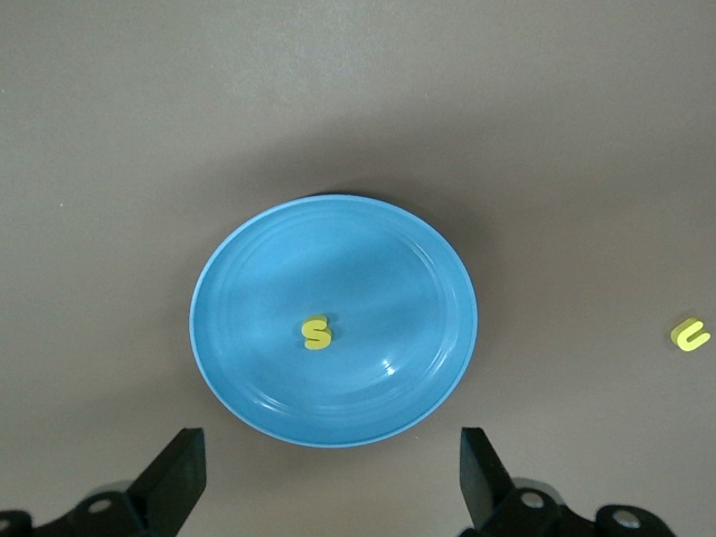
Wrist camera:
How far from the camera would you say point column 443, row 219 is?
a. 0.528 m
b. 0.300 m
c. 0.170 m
b. 0.300 m

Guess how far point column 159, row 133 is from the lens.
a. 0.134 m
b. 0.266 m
b. 0.266 m

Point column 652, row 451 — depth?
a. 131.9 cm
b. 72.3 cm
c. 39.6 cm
c. 39.6 cm

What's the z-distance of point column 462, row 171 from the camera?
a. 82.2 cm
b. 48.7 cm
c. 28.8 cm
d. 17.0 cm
c. 28.8 cm

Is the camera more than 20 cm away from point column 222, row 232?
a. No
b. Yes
b. Yes

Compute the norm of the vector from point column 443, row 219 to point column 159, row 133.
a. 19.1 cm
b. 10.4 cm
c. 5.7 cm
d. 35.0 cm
a. 19.1 cm

